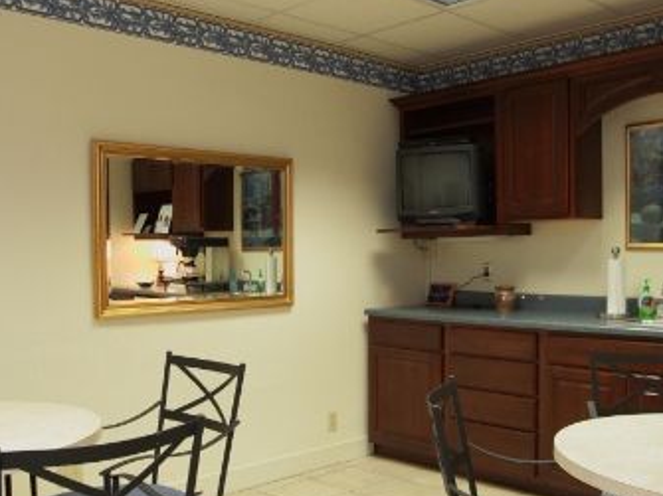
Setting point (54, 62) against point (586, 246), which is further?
point (586, 246)

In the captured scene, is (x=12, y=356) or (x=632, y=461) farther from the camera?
(x=12, y=356)

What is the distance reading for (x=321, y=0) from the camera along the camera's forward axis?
12.9ft

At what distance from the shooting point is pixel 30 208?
11.8ft

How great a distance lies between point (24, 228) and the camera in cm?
357

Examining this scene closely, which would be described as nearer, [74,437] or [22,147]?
[74,437]

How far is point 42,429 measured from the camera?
237cm

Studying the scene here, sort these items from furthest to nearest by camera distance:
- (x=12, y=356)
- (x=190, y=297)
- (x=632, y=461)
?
(x=190, y=297) → (x=12, y=356) → (x=632, y=461)

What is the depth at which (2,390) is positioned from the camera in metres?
3.47

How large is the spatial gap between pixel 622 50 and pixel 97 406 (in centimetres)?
322

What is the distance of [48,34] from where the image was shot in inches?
144

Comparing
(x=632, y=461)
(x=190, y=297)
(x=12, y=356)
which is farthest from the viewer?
(x=190, y=297)

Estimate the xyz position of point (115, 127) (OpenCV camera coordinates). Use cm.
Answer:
(-104, -58, 388)

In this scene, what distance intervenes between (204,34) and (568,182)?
211 centimetres

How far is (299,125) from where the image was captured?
4.67 m

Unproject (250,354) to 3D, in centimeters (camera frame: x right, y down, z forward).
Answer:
(-45, 60, 437)

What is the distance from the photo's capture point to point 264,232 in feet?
14.7

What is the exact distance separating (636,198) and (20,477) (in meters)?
3.44

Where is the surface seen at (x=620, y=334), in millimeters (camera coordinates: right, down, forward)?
(1369, 415, 3694)

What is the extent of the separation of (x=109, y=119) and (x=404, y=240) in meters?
2.18

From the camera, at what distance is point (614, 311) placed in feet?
13.9

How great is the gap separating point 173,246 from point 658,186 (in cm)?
261

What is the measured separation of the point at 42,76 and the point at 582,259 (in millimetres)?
3055
